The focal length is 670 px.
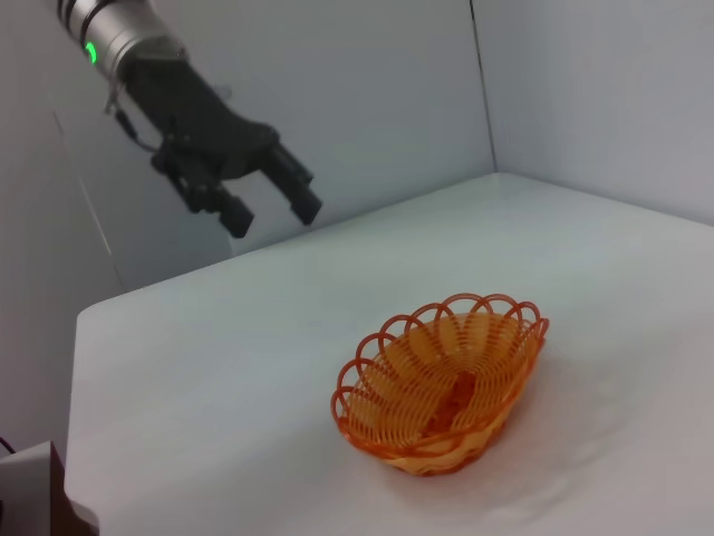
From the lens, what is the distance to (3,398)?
1.228 metres

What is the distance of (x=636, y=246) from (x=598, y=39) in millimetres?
233

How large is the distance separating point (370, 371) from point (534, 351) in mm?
120

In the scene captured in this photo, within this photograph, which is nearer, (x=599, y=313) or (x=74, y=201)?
(x=599, y=313)

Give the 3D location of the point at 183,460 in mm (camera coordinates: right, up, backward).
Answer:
(-129, -137, -487)

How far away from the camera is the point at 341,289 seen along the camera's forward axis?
0.714 meters

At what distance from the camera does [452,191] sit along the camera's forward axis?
95.9 centimetres

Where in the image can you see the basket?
(445, 383)

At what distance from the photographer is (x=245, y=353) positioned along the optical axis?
62.3cm

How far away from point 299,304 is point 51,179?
66.2cm

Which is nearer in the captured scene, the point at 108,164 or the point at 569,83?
the point at 569,83

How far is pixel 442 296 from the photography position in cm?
64.3

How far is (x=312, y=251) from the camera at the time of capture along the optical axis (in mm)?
851

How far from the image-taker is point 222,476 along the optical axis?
459mm

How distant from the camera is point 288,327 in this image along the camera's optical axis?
655mm

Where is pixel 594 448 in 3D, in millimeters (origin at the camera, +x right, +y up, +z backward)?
(136, -106, -404)

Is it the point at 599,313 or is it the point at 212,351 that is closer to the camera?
the point at 599,313

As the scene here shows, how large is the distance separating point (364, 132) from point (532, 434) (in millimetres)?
584
